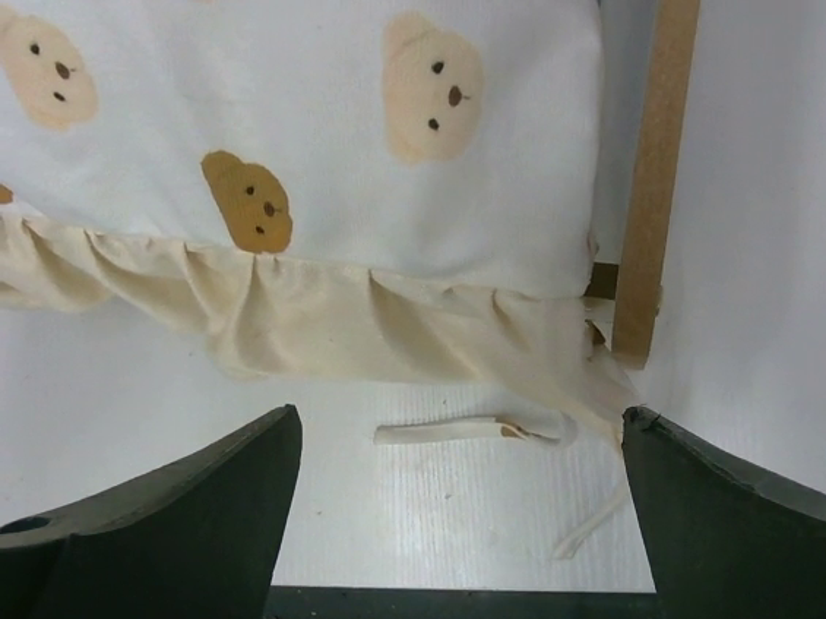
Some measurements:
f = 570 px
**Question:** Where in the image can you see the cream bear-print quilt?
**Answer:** column 307, row 161

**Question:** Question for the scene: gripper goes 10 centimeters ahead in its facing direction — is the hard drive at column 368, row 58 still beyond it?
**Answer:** can't see any hard drive

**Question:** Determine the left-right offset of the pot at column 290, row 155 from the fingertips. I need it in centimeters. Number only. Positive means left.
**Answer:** not in view

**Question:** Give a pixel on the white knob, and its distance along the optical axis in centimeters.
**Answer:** not in view

